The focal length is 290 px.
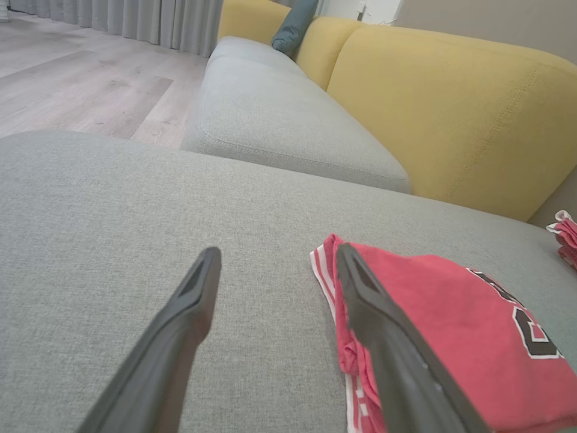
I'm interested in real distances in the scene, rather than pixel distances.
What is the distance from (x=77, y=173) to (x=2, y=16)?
11.139 ft

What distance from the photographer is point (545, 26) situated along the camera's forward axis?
2.799 ft

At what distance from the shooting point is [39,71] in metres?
1.567

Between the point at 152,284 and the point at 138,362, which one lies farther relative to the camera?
the point at 152,284

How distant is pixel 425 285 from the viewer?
230mm

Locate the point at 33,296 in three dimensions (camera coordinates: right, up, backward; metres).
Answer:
(-0.170, -0.053, -0.182)

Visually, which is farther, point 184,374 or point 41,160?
point 41,160

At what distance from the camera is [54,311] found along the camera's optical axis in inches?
7.01

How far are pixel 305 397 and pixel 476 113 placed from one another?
0.718 metres

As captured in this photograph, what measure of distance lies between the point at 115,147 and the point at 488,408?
18.31 inches

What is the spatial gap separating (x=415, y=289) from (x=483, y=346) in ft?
0.206

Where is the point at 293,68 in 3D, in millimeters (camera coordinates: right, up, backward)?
(29, 859, -1739)

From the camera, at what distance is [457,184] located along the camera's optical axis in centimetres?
71.2

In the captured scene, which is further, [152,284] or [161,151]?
[161,151]

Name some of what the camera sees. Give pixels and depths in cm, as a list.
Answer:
- folded garment (452, 337): 21.7 cm

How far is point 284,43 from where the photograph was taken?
7.347 feet

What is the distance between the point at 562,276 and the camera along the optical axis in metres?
0.423

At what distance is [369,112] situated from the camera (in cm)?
112.2
